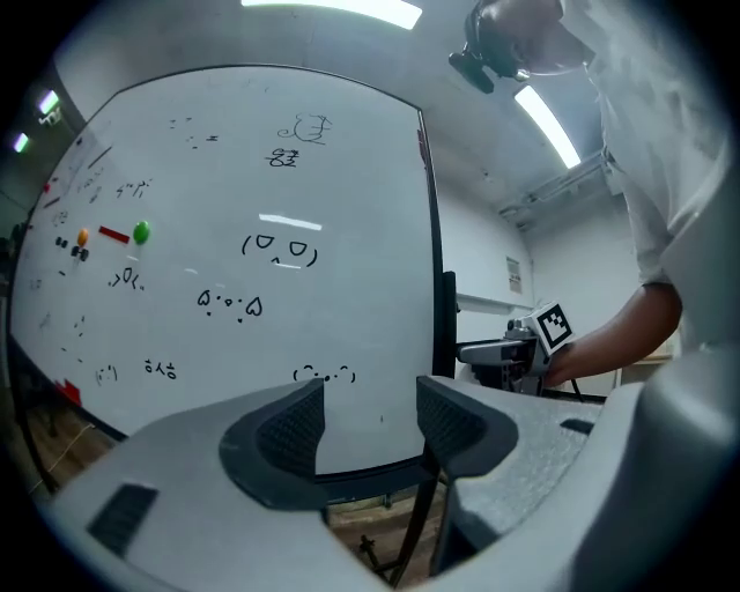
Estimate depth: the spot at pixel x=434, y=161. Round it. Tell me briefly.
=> Somewhere near 72 in.
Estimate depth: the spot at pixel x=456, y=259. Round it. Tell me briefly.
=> Somewhere near 76 in.
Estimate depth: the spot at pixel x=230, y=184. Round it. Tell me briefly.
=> Somewhere near 8 in.
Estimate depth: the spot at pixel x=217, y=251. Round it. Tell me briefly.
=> Somewhere near 7 in.
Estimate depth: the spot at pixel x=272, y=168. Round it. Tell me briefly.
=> Somewhere near 9 in.
